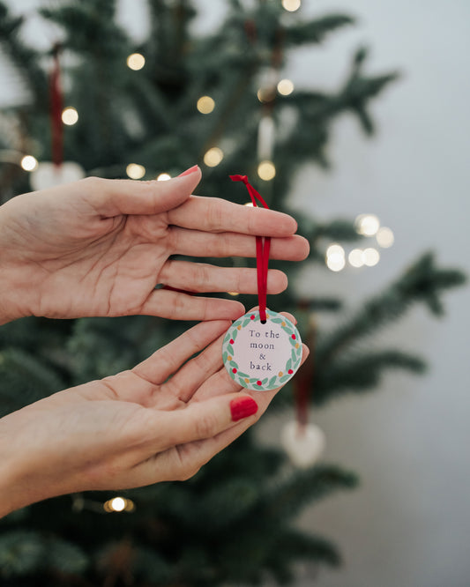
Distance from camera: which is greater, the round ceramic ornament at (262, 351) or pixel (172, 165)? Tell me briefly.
Looks like pixel (172, 165).

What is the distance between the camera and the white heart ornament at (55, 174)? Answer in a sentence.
That's 37.7 centimetres.

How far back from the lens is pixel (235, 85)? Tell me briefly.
41.2 centimetres, roughly.

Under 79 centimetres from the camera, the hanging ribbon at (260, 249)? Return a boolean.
true

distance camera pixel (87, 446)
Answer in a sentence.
It's about 28.1 centimetres away.

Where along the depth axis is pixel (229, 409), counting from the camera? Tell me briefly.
Somewhere near 28.1 centimetres.

